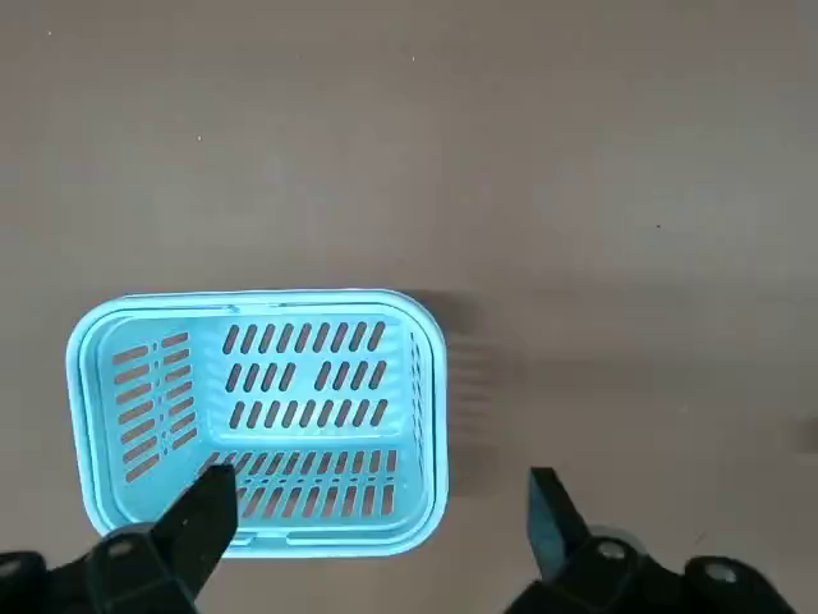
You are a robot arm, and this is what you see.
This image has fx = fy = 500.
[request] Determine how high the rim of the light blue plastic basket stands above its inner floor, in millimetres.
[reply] 179
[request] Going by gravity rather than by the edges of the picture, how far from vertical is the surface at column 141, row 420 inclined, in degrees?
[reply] 5
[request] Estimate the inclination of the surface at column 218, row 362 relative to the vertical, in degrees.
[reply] 85
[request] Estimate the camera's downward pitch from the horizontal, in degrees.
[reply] 83
